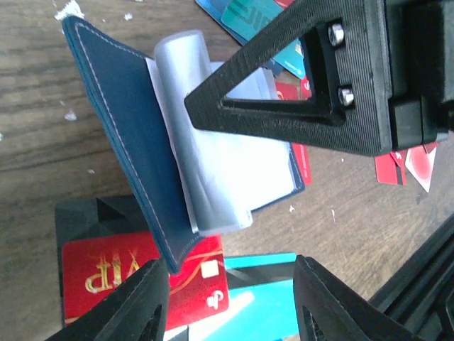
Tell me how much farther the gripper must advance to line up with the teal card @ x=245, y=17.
about 7.0 inches
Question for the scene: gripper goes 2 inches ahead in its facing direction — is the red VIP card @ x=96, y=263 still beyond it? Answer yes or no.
no
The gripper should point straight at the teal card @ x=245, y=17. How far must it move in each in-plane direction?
0.4 inches right; 3.6 inches up
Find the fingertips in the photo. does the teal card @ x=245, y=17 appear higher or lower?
higher
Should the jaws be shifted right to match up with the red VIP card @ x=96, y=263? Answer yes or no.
no
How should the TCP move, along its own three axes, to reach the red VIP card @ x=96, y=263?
2.6 inches left; 1.0 inches down; 1.3 inches forward
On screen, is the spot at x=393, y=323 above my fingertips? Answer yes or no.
no
